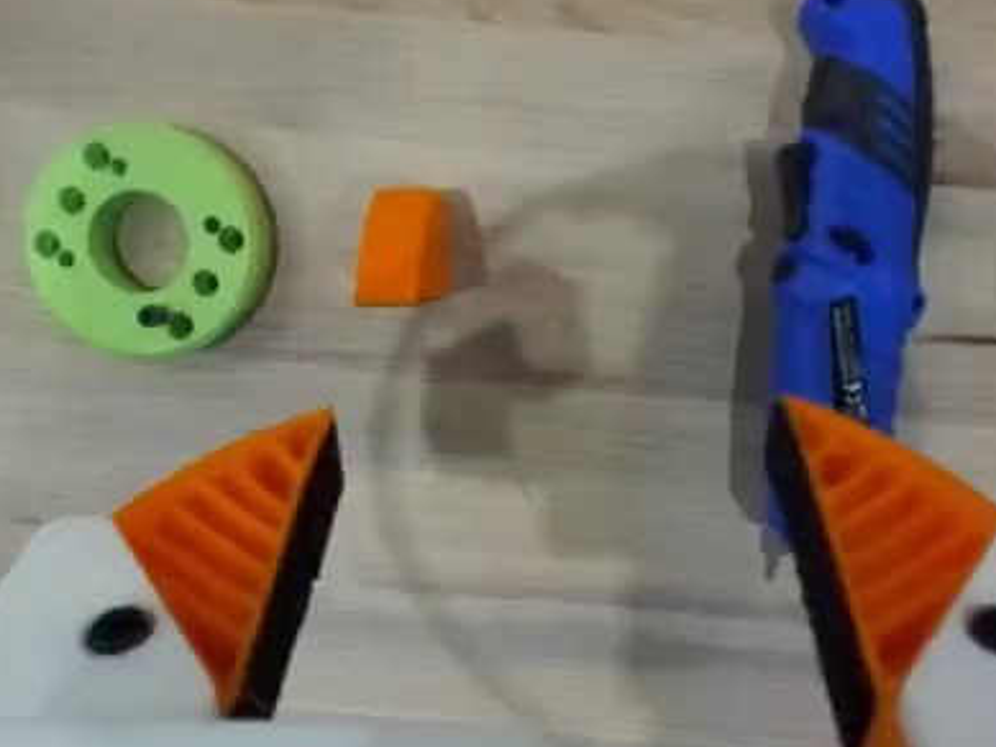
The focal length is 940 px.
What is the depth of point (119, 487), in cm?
38.1
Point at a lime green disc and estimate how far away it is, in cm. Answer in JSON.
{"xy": [131, 159], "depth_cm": 34.5}
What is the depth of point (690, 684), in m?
0.387
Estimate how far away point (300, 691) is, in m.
0.391
